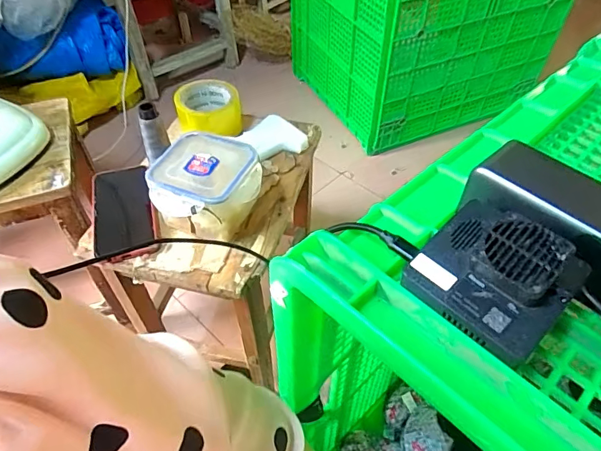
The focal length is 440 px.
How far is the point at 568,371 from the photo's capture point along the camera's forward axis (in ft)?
0.833

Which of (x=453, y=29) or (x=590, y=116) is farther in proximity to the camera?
(x=453, y=29)

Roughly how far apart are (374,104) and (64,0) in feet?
3.154

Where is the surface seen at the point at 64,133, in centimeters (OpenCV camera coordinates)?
(-39.8, -15.5, 74.4)

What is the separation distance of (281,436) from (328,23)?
1.274m

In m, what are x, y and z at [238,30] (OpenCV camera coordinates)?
(-0.226, -0.706, 1.605)

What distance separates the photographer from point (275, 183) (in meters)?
0.645

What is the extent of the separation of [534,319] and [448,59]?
1.150m

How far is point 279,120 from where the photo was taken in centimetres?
70.6

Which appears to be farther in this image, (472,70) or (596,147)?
(472,70)

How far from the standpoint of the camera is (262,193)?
0.642m

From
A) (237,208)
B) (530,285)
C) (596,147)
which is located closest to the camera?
(530,285)

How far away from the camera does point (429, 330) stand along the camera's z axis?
0.261 metres

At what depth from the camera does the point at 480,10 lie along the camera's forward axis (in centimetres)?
113.9

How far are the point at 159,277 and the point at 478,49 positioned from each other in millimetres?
1116

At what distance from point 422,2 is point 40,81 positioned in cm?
118.6

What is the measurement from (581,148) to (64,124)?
76.3cm

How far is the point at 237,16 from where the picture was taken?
5.197 ft

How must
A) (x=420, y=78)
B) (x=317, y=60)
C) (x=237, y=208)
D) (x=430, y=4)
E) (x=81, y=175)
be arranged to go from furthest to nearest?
(x=317, y=60), (x=420, y=78), (x=430, y=4), (x=81, y=175), (x=237, y=208)

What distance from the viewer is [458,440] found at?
0.753 m

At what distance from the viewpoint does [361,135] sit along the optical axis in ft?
4.524

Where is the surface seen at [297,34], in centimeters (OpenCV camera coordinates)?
(-1.2, -66.3, 153.7)

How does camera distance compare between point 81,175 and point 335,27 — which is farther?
point 335,27
